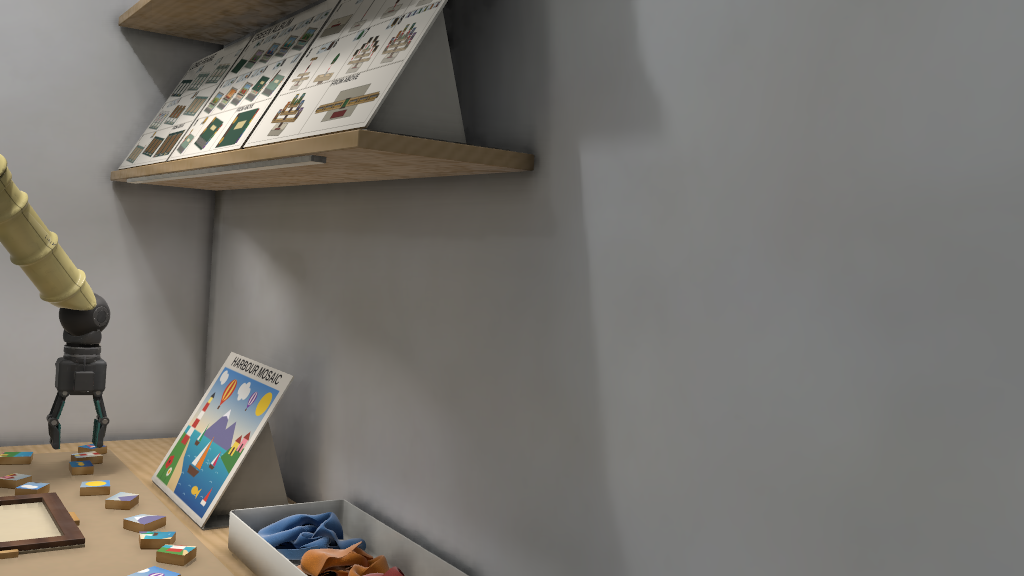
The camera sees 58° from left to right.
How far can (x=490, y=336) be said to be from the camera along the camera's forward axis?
120.5 centimetres

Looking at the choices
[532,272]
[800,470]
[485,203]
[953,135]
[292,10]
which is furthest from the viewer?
[292,10]

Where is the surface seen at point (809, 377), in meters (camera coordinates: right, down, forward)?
(0.254, 0.076, 0.795)

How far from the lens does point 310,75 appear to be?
1.31m

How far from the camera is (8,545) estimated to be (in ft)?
4.26

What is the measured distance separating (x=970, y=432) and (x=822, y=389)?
13.0cm

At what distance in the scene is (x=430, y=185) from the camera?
1.35 meters

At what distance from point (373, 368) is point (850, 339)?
877 millimetres

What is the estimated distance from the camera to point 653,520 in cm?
94.5

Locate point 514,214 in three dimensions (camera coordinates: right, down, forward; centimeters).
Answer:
(0.3, -9.2, 117.0)

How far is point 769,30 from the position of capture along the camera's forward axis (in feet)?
2.77

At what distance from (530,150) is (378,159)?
7.31 inches

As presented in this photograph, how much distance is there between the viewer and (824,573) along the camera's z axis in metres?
0.78

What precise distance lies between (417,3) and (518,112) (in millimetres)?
180

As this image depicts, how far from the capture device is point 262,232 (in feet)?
6.32

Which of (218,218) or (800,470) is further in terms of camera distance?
(218,218)

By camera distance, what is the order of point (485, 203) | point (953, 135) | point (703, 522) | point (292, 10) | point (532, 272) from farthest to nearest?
point (292, 10) > point (485, 203) > point (532, 272) > point (703, 522) > point (953, 135)

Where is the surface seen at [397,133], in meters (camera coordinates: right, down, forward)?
(-0.128, -0.173, 1.044)

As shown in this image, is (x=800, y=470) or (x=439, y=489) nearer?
(x=800, y=470)

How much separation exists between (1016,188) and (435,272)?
0.82 m

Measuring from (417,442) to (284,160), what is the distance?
0.45 meters

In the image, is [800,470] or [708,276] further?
[708,276]

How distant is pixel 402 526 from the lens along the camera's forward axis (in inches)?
54.42
